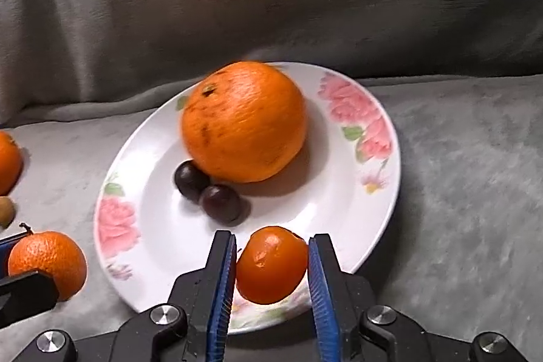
Of the two sideways gaps around the stemmed mandarin at pixel column 50, row 261, is the gap to the left border the larger one?
no
If x increases rightward in the image, is the image x of the small orange fruit at pixel column 271, row 264 minus the image x of the small brown fruit at pixel column 2, row 211 positive or negative?
positive
Sweeping across the image from its left edge, which of the small orange fruit at pixel column 271, row 264 or the small brown fruit at pixel column 2, row 211 would the gripper draw level with first?
the small brown fruit
Would the small brown fruit at pixel column 2, row 211 need a longer hook than the stemmed mandarin at pixel column 50, row 261 to pull it in to the camera?
yes
Imagine arms parked at each side of the frame. Which arm, left or right, would need to stretch more to reach the stemmed mandarin at pixel column 50, row 261?
right
